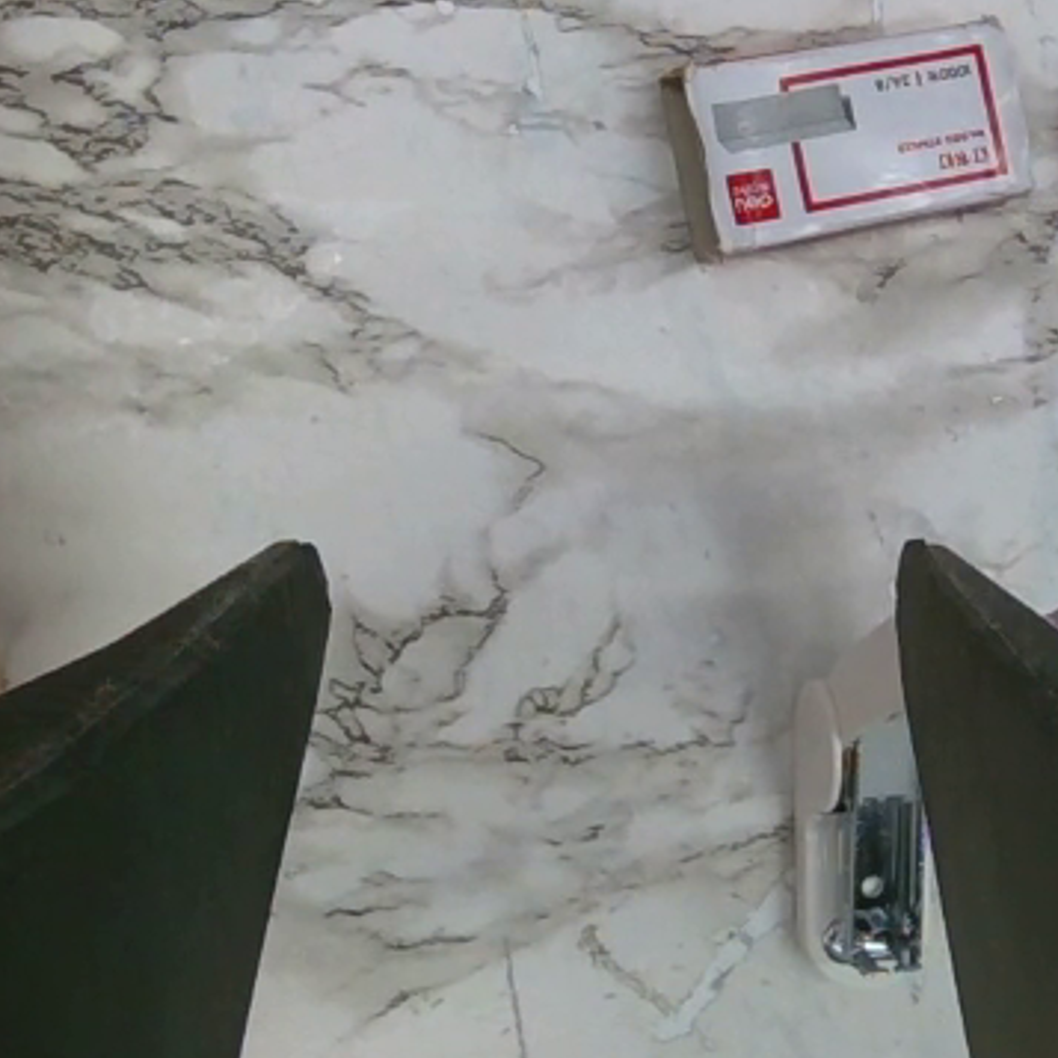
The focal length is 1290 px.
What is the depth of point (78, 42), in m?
0.242
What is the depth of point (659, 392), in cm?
26.4
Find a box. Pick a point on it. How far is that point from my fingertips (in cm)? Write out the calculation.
Where the fingertips would meet: at (607, 572), depth: about 14.9 cm
Box: at (854, 134), depth: about 25.4 cm
Forward = object depth - fingertip depth = 25.4 - 14.9 = 10.5 cm
Right of the fingertips: about 4.4 cm
Down from the fingertips: about -7.3 cm
Total distance = sqrt(forward^2 + right^2 + down^2) = sqrt(10.5^2 + 4.4^2 + (-7.3)^2) = 13.5 cm
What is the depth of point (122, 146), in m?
0.244
